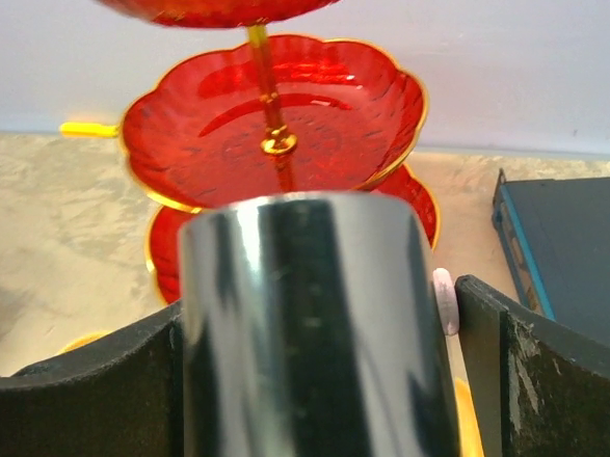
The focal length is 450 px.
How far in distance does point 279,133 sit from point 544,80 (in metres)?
0.291

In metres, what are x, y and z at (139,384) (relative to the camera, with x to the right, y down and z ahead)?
(-0.029, 0.027, 0.081)

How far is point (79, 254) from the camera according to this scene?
1.413 ft

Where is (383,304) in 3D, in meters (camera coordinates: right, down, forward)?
(0.016, 0.016, 0.092)

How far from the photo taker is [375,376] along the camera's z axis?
8.6cm

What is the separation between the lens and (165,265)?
366mm

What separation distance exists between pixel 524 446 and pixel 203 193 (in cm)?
24.0

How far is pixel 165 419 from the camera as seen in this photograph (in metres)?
0.089

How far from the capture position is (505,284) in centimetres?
34.5

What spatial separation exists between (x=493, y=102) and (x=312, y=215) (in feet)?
1.404

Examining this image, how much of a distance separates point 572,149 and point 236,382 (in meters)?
0.496

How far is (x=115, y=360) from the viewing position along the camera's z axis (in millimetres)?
76

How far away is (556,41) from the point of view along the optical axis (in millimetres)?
397

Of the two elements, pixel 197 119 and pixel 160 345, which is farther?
pixel 197 119

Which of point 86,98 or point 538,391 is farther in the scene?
point 86,98

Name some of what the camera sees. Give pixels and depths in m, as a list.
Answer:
- stand (275, 117): 0.298 m

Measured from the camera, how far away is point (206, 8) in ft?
0.608

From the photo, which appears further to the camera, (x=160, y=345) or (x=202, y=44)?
(x=202, y=44)
